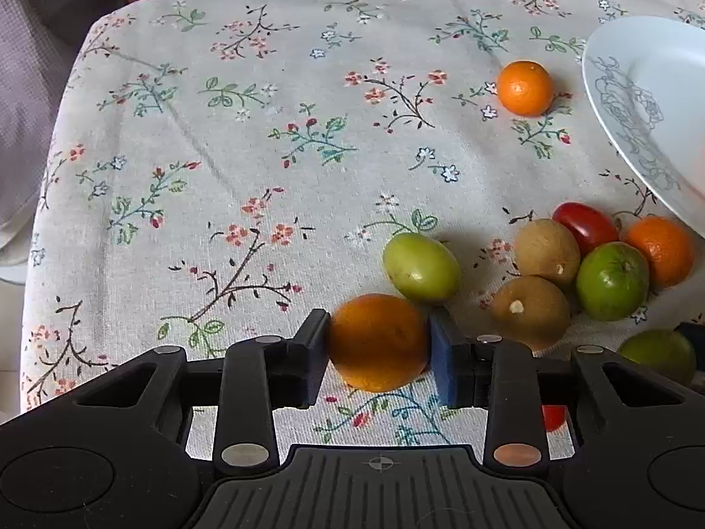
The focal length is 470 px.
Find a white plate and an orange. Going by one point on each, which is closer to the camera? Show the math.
White plate: pixel (659, 79), depth ≈ 24.9 cm
Orange: pixel (379, 338), depth ≈ 13.6 cm
Depths: 13.6 < 24.9
Answer: orange
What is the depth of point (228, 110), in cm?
23.4
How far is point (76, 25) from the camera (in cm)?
37.5
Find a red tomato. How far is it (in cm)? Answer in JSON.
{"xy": [590, 225], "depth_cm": 17.7}
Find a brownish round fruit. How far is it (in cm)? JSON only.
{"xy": [531, 312], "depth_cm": 15.1}
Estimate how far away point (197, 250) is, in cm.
18.8
